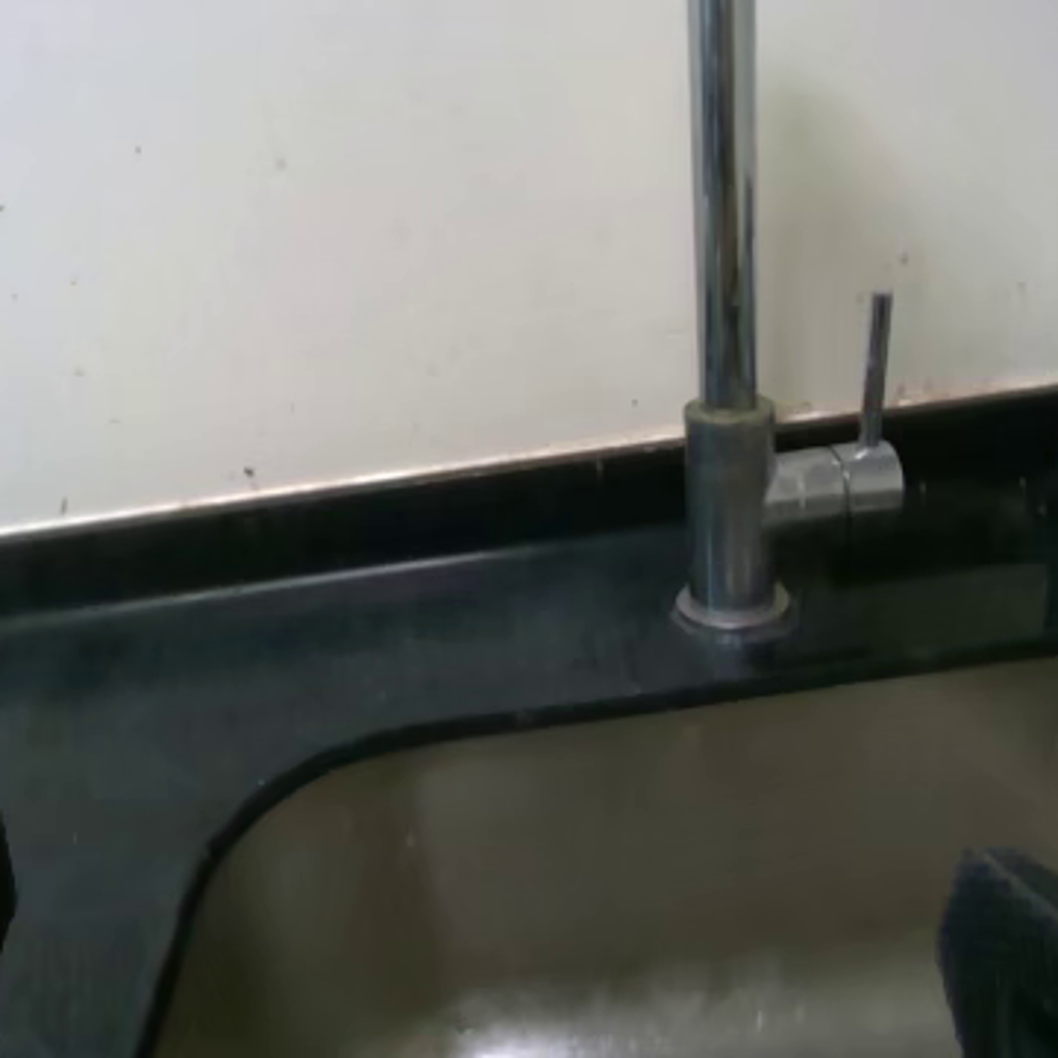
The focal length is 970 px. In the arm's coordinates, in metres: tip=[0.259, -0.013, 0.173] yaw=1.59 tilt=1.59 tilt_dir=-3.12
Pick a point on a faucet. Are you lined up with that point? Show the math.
Faucet: pixel (721, 324)
Spot straight below the gripper: below the picture
Gap right in the picture ≈ 0.085 m
Gap up in the picture ≈ 0.307 m
Picture right, in the arm's axes = (cos(yaw), sin(yaw)) = (cos(1.59), sin(1.59)) = (-0.019, 1.000)
Picture up, in the arm's axes = (-sin(yaw), cos(yaw)) = (-1.000, -0.019)
Move = gap right * picture right + gap up * picture up = 0.085 * (-0.019, 1.000) + 0.307 * (-1.000, -0.019) = (-0.309, 0.079) m
Goal = tip + move = (0.259, -0.013) + (-0.309, 0.079) = (-0.050, 0.066) m
Distance to move = sqrt((-0.309)^2 + 0.079^2) = 0.319 m
Lined up (within 0.02 m)? 0.319 >= 0.02, so no
